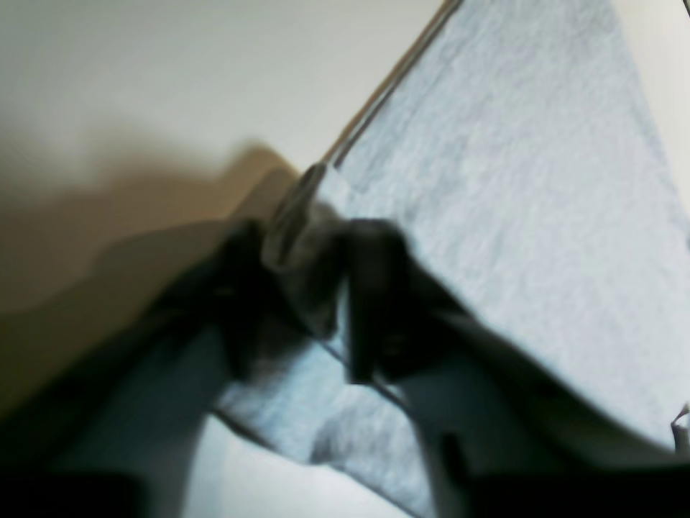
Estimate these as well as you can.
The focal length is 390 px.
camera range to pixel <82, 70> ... 9.9 cm
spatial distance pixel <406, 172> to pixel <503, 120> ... 8.0 cm
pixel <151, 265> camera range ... 10.5 cm
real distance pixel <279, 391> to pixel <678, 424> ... 34.5 cm
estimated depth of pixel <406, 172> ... 16.6 cm
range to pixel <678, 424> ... 31.4 cm
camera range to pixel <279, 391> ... 12.4 cm
